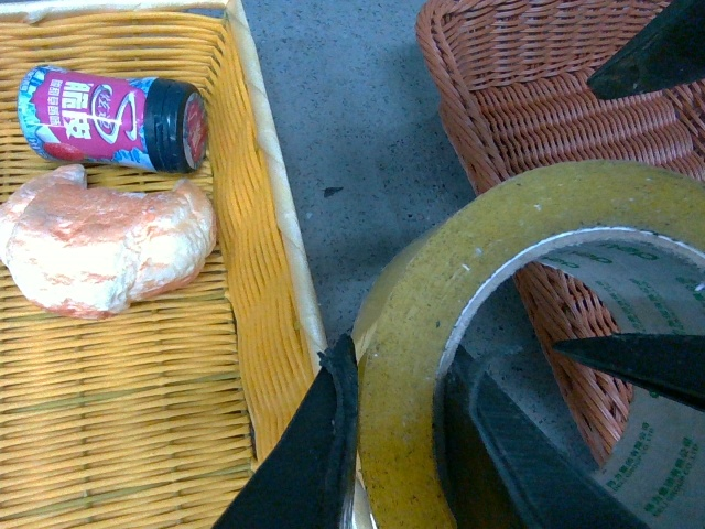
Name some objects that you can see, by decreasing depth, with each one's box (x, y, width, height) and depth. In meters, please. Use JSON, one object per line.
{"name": "brown wicker basket", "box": [416, 0, 289, 464], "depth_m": 0.311}
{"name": "yellow wicker basket", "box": [0, 0, 325, 528], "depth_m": 0.210}
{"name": "raw chicken piece", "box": [0, 165, 216, 154], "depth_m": 0.183}

